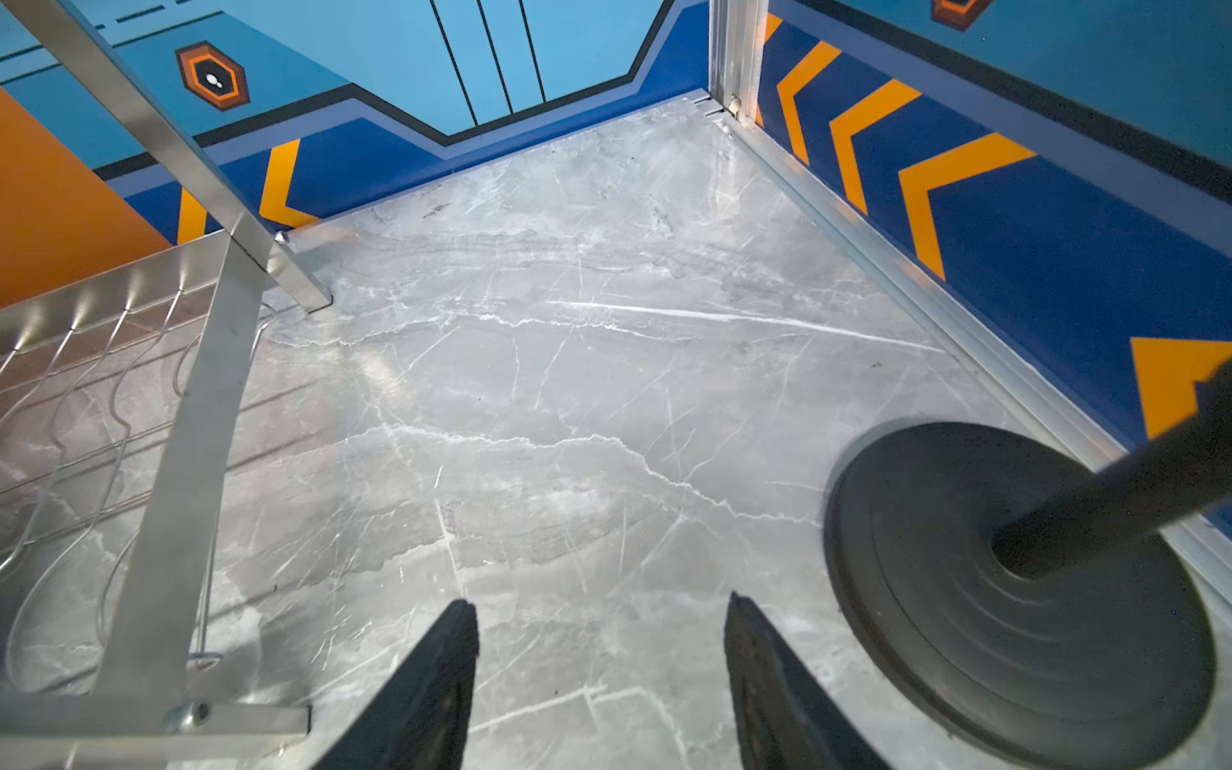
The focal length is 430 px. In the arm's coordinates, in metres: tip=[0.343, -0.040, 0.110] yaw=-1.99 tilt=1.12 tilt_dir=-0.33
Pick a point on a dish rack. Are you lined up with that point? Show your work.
Dish rack: at (187, 434)
Going straight down, the gripper lands at: (647, 672)
Gap right in the image ≈ -0.208 m
Gap up in the image ≈ 0.084 m
Image right, in the arm's axes = (cos(yaw), sin(yaw)) = (cos(-1.99), sin(-1.99)) = (-0.407, -0.913)
Image up, in the arm's axes = (-sin(yaw), cos(yaw)) = (0.913, -0.407)
Move = gap right * image right + gap up * image up = -0.208 * (-0.407, -0.913) + 0.084 * (0.913, -0.407) = (0.161, 0.156) m
Goal = tip + move = (0.343, -0.040) + (0.161, 0.156) = (0.504, 0.116) m
Distance to move = sqrt(0.161^2 + 0.156^2) = 0.224 m
Lined up (within 0.02 m)? 0.224 >= 0.02, so no
